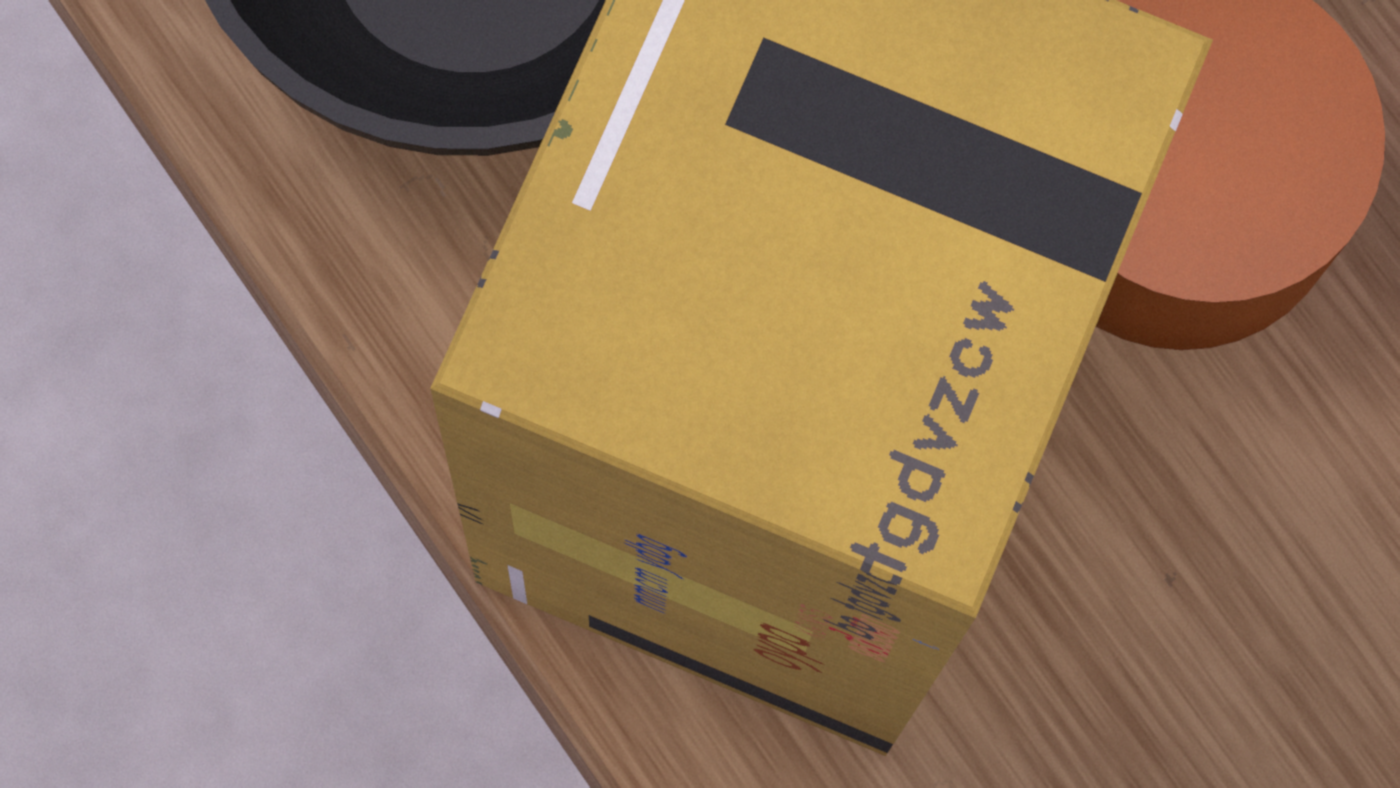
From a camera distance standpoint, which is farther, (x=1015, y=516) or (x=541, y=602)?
(x=541, y=602)

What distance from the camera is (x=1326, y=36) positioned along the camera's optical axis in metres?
0.482

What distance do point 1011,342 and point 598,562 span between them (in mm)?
80

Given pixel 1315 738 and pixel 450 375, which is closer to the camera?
pixel 450 375

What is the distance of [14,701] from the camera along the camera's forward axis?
126.0 centimetres

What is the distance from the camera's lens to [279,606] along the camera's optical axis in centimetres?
127.0

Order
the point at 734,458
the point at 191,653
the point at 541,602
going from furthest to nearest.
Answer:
the point at 191,653 > the point at 541,602 > the point at 734,458

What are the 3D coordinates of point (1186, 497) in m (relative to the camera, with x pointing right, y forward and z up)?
(0.069, 0.497, -0.015)

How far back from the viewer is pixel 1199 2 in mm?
483

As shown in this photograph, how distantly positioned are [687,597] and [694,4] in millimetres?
84

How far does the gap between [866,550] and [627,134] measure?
0.170 feet

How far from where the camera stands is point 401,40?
0.505m

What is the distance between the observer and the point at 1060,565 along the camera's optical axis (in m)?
0.494

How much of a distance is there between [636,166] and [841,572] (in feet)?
0.160

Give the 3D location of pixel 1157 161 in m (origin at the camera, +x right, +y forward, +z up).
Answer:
(0.049, 0.376, 0.025)

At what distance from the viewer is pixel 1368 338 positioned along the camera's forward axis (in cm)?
50.3

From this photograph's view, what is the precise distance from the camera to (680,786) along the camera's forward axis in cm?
48.6
